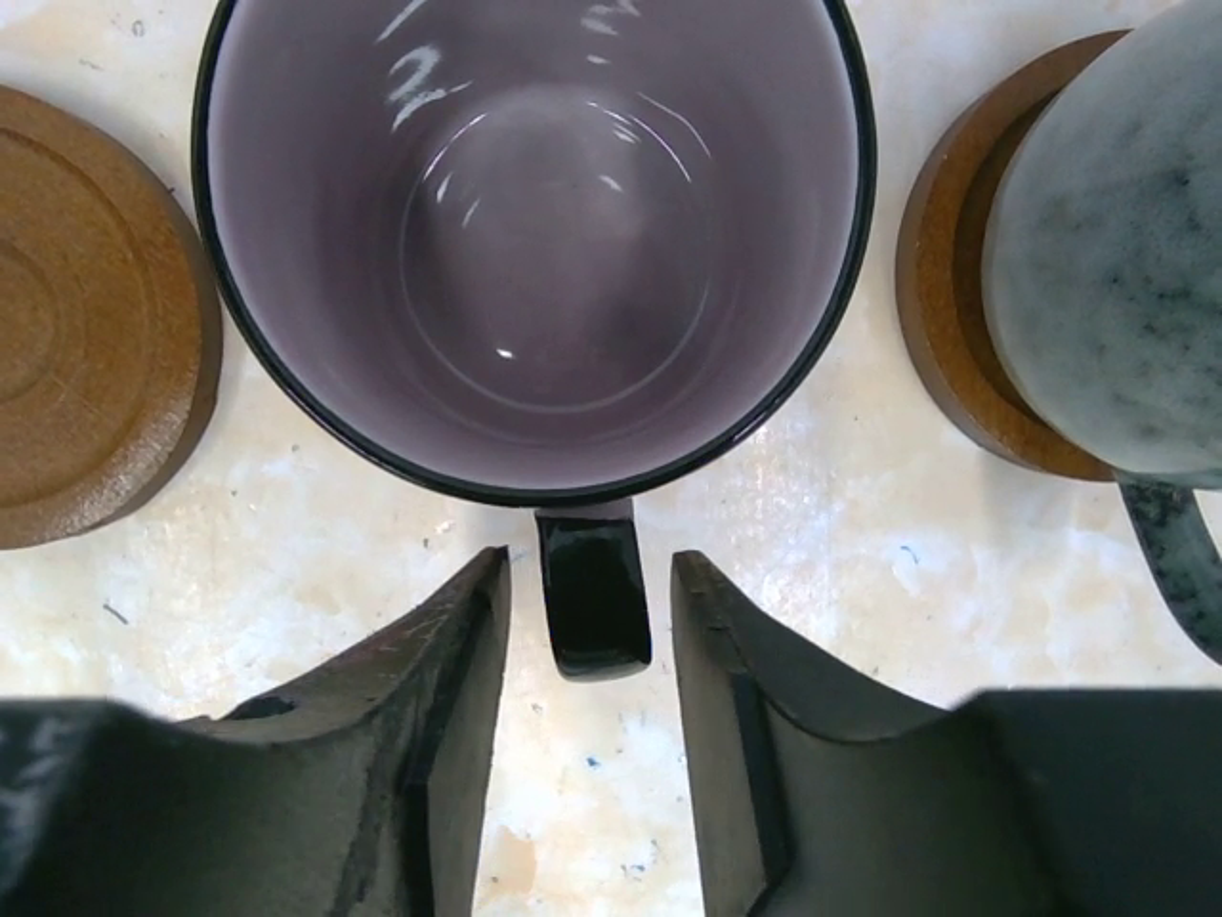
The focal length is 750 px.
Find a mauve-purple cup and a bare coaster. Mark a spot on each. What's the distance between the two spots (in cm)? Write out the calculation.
Mauve-purple cup: pixel (535, 230), depth ≈ 17.9 cm
Bare coaster: pixel (86, 325), depth ≈ 17.6 cm
Difference across the image ≈ 10.9 cm
Depth difference = 17.9 - 17.6 = 0.3 cm
Straight-line distance = sqrt(difference across the image^2 + depth difference^2) = sqrt(10.9^2 + 0.3^2) = 10.9 cm
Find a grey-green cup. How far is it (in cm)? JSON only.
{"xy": [1127, 249], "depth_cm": 12.0}
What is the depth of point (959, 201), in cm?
17.9
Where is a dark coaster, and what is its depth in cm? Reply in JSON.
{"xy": [949, 325], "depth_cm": 18.3}
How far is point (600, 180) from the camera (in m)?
0.176
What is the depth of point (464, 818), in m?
0.102
